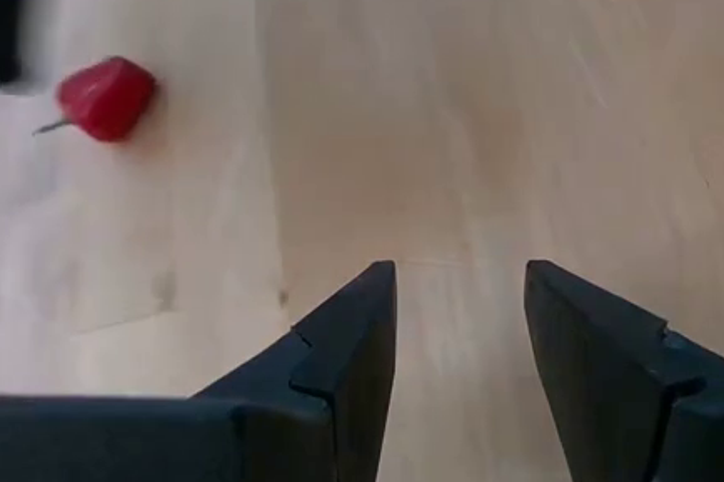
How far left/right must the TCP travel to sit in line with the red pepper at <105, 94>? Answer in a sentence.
I'd say 0.135 m to the left.

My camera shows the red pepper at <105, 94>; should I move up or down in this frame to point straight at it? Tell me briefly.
Needs to go up.

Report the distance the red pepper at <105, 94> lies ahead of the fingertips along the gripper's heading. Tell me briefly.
Approx. 0.122 m.

